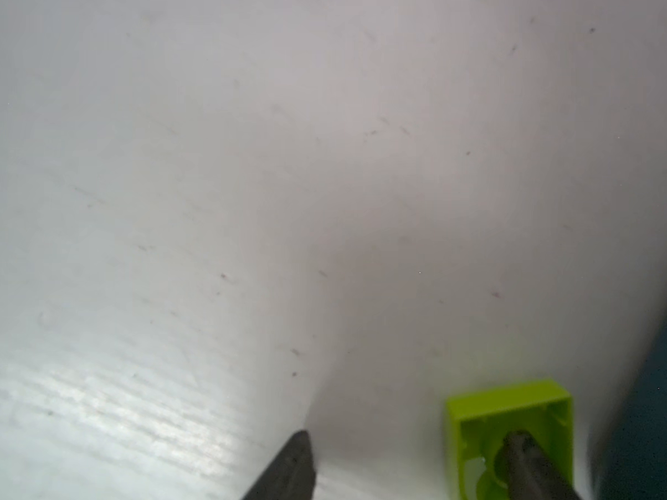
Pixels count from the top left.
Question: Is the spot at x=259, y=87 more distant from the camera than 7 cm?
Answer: yep

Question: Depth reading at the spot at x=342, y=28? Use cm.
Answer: 8.5 cm

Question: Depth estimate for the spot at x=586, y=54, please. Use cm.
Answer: 8.7 cm

